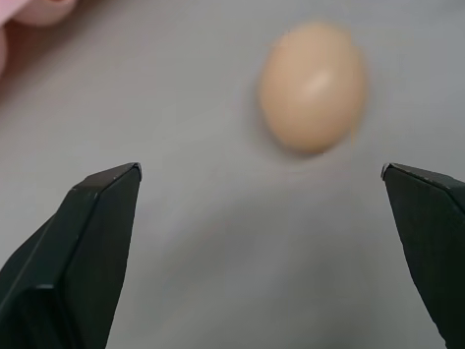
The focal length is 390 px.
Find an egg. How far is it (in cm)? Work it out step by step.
Location: (312, 87)
Endpoints: (279, 38), (346, 136)
Size in pixels = √((346 − 279)² + (136 − 38)²) = 119 px
Actual size ≈ 4.5 cm
Distance = focal length × actual size / size in pixels = 390 × 4.5 / 119 = 14.7 cm
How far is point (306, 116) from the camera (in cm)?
13.7
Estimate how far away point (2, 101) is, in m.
0.169
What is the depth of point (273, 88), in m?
0.142
